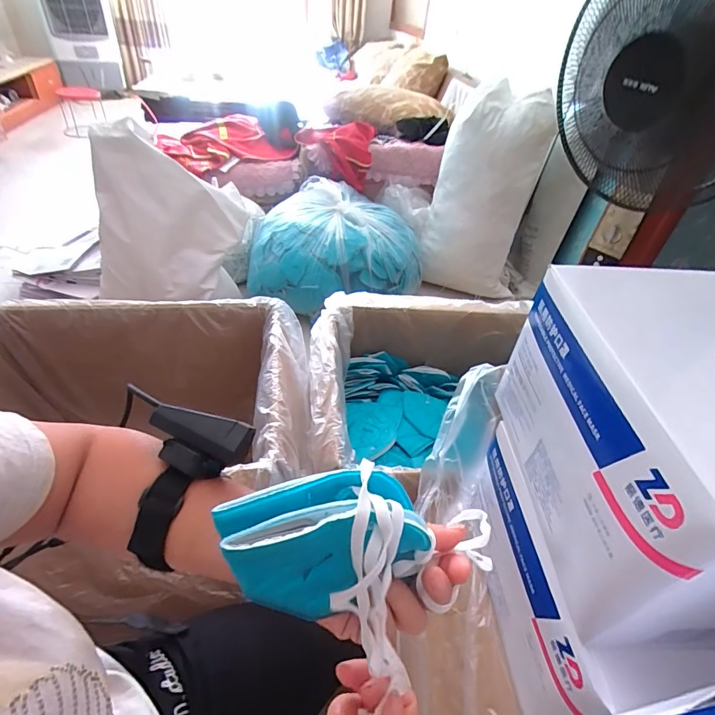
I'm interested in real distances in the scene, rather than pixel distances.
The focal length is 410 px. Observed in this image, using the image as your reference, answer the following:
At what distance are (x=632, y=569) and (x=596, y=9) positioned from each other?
1.04 meters

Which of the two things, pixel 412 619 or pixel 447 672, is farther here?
pixel 447 672

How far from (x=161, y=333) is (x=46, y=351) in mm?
220

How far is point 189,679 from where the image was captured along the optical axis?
0.41m

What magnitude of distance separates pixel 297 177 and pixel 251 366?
1336 millimetres

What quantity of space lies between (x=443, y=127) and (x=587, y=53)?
135.7 centimetres

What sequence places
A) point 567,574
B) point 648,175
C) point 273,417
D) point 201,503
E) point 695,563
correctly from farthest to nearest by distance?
point 648,175, point 273,417, point 567,574, point 201,503, point 695,563

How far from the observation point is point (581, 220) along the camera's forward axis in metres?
1.57

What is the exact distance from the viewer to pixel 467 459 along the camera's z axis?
508 mm

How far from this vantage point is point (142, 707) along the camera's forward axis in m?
0.34

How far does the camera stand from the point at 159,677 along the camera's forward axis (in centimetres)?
40.4

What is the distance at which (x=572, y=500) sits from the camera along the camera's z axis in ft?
1.07

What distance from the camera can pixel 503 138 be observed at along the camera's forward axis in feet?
5.39

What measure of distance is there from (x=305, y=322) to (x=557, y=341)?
1.38 meters

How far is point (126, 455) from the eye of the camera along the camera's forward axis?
0.30m

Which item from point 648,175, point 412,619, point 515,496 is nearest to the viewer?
point 412,619

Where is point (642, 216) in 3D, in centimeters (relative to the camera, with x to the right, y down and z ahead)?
(62.5, -31.0, 90.2)

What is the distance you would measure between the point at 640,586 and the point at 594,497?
58 mm

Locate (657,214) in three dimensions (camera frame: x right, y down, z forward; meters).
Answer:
(0.634, -0.303, 0.871)

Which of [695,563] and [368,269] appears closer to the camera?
[695,563]

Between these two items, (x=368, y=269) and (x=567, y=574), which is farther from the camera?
(x=368, y=269)

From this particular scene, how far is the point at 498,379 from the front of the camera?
492 mm

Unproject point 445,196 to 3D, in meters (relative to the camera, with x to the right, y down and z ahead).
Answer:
(0.388, -0.710, 1.819)
